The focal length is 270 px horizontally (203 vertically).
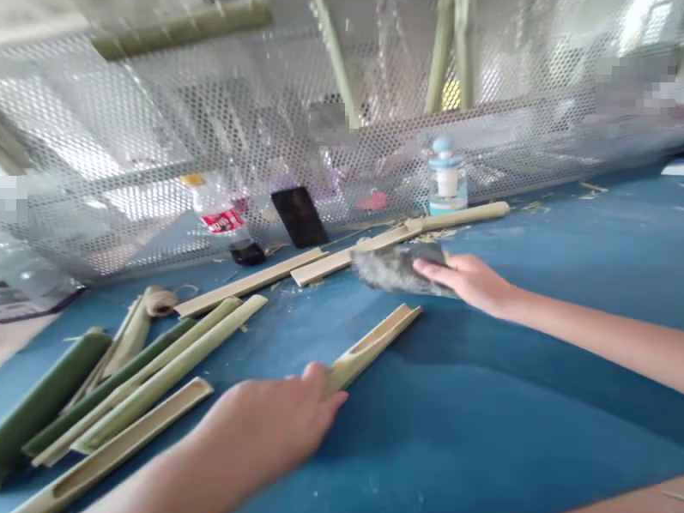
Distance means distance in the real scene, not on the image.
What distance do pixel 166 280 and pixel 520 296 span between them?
0.646 m

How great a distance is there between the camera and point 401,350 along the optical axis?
1.015 feet

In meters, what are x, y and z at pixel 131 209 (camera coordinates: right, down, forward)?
(-0.405, -0.122, 0.551)

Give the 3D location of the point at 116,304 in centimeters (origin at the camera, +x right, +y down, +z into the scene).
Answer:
(-43.3, 12.2, 56.7)

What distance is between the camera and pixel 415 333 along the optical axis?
0.323 meters

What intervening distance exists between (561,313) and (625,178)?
61.1 cm

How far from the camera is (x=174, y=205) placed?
1.838 ft

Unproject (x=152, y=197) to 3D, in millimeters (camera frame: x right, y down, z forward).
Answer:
(-359, -150, 540)

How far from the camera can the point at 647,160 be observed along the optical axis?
0.582 metres

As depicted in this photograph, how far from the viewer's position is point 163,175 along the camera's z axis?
0.510 m

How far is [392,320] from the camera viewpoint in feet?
1.086

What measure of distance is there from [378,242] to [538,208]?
1.140 feet

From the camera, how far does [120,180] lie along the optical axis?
0.511 metres

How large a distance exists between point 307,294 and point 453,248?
0.902ft

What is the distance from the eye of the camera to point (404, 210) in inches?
25.99

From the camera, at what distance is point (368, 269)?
323 millimetres

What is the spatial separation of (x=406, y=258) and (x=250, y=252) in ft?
1.196
